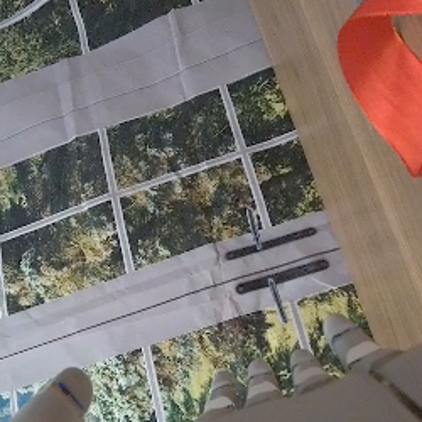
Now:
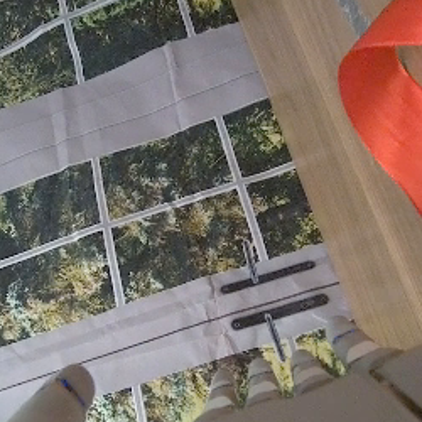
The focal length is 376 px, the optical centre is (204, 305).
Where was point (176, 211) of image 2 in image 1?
[182, 181]
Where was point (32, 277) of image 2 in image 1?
[45, 246]
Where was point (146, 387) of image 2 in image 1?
[155, 348]
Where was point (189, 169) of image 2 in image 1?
[195, 139]
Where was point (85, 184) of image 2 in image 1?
[93, 155]
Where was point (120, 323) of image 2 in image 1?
[130, 288]
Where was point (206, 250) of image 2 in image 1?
[212, 218]
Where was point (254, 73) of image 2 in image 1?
[257, 41]
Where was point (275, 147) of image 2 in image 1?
[279, 116]
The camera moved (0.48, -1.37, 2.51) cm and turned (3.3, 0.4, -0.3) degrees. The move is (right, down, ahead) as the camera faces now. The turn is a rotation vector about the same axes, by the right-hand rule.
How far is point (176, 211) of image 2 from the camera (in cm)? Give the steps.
Match in image 1: (182, 181)
Lens distortion: small, but non-square pixels can throw off triangulation
Estimated depth ≈ 53.1 cm
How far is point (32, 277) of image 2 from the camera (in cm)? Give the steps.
Match in image 1: (45, 246)
Lens distortion: small, but non-square pixels can throw off triangulation
Estimated depth ≈ 53.7 cm
